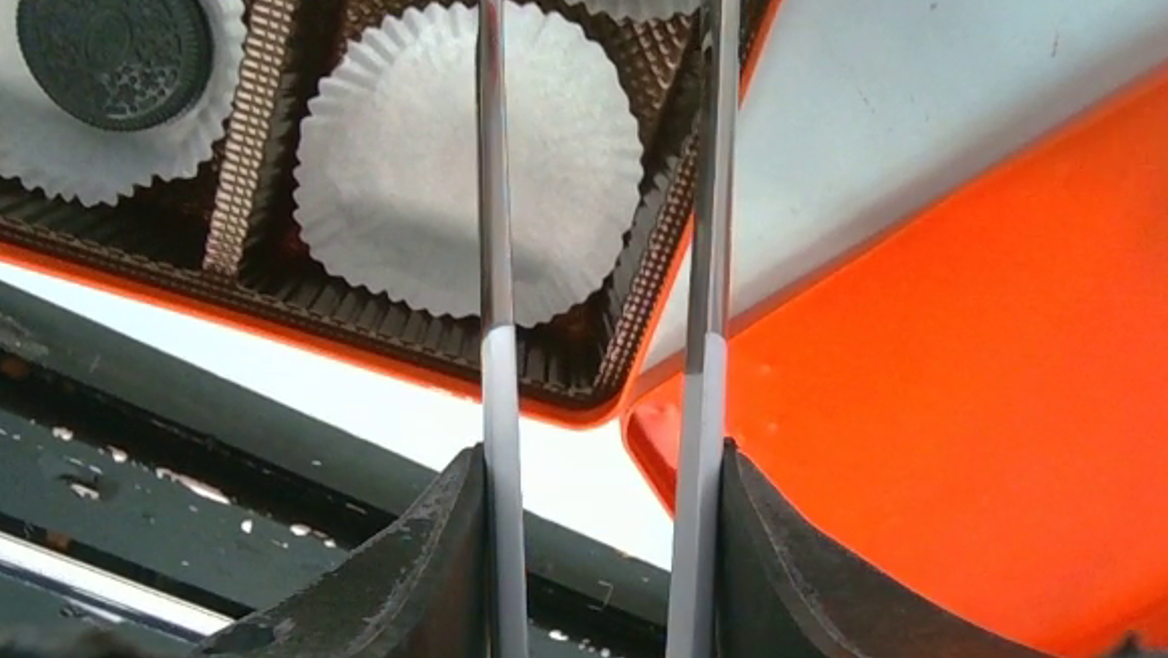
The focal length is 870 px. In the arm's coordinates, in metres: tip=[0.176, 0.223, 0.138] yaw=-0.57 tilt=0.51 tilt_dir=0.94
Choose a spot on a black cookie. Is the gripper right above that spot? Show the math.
Black cookie: pixel (115, 31)
Spot straight below the gripper: (597, 289)
Error right in the image ≈ -0.122 m
Error up in the image ≈ 0.070 m
Image right, in the arm's axes = (cos(yaw), sin(yaw)) = (cos(-0.57), sin(-0.57)) = (0.842, -0.540)
Image up, in the arm's axes = (-sin(yaw), cos(yaw)) = (0.540, 0.842)
Move = error right · image right + error up · image up = -0.122 · (0.842, -0.540) + 0.070 · (0.540, 0.842) = (-0.065, 0.125) m
New position = tip + move = (0.176, 0.223) + (-0.065, 0.125) = (0.111, 0.348) m
Length of the move = √((-0.065)² + 0.125²) = 0.141 m
Lined up (within 0.02 m)? 0.141 ≥ 0.02, so no
